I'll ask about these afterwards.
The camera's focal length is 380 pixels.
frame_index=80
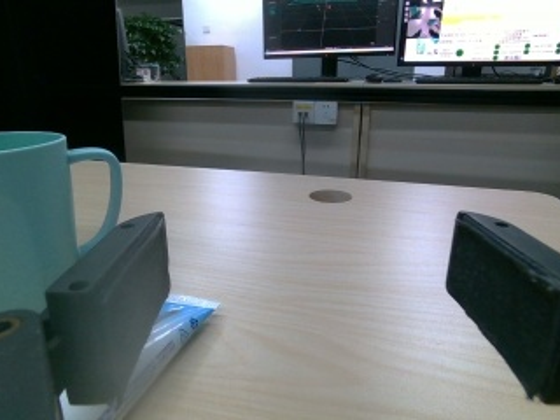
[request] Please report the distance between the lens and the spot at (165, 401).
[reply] roughly 0.168 meters
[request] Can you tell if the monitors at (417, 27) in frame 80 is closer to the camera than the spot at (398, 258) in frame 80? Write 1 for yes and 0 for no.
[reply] 0
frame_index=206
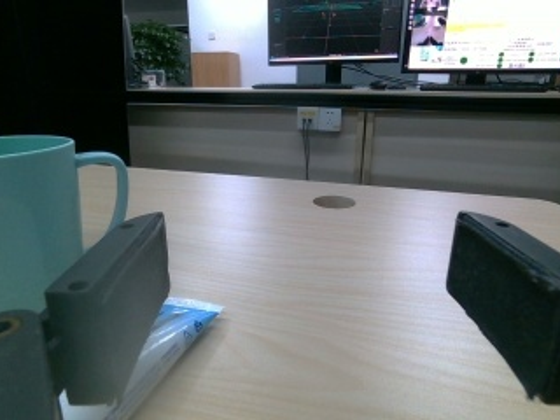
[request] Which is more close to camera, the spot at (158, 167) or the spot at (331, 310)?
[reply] the spot at (331, 310)
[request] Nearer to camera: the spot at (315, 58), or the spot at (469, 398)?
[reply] the spot at (469, 398)
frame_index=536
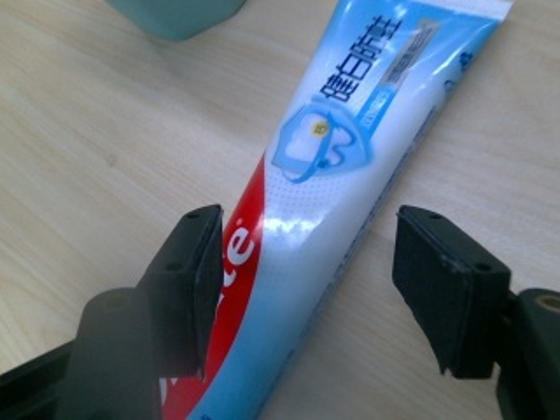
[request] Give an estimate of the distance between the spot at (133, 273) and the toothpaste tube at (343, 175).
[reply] roughly 0.099 meters
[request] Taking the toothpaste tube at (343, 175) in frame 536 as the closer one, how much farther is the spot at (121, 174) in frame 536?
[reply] roughly 0.057 meters
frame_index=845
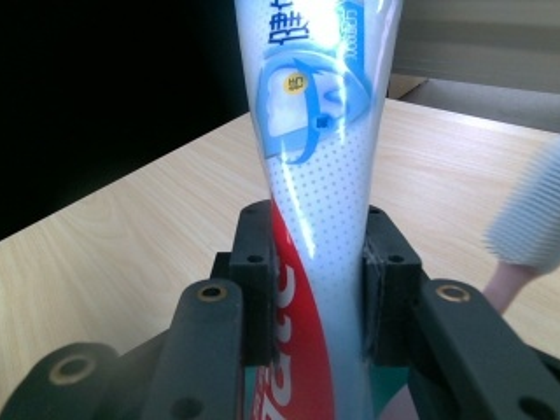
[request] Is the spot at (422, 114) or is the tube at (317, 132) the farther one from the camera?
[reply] the spot at (422, 114)
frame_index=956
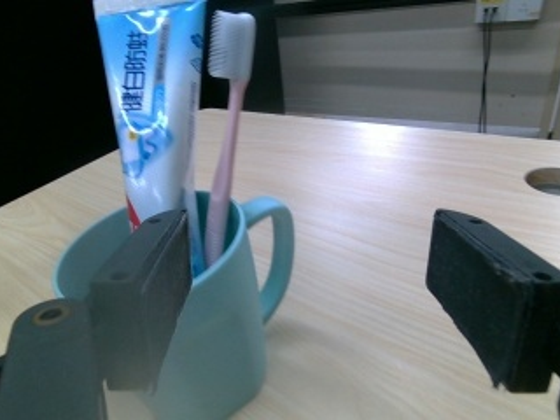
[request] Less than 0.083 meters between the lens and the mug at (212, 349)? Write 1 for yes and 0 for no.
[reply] 0
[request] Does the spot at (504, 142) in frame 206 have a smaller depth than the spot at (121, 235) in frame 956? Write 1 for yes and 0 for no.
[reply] 0
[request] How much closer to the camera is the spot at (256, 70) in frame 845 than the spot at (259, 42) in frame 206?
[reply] 2.654 meters
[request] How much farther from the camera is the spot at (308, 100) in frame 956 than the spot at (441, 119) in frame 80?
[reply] 0.318 meters
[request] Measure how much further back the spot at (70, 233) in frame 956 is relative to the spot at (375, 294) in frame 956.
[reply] roughly 0.134 meters
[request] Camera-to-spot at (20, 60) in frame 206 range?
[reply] roughly 1.233 meters
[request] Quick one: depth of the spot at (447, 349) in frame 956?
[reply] roughly 0.215 meters
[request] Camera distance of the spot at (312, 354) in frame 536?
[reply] roughly 0.131 meters
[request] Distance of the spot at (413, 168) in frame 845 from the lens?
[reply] roughly 0.347 meters
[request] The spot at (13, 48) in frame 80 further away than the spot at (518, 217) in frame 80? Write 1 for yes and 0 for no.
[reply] 1
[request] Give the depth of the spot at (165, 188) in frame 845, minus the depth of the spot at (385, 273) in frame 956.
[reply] 0.138 meters
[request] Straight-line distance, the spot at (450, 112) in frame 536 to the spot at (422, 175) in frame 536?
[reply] roughly 0.025 meters
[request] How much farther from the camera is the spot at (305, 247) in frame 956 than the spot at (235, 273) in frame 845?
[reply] 0.236 meters
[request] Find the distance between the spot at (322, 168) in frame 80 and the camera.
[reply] roughly 1.522 meters
